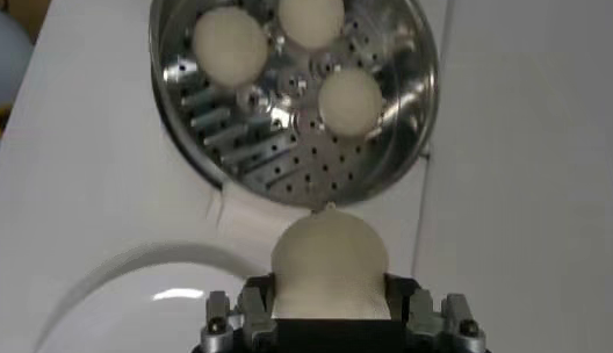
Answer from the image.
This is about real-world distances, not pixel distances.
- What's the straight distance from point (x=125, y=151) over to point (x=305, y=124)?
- 0.246 meters
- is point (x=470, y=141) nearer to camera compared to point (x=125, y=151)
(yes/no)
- no
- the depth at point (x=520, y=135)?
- 0.530 meters
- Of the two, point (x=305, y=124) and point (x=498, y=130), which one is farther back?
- point (x=498, y=130)
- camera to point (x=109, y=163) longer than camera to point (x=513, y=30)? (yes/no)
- no
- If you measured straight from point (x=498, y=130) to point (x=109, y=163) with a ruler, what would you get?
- 0.540 meters
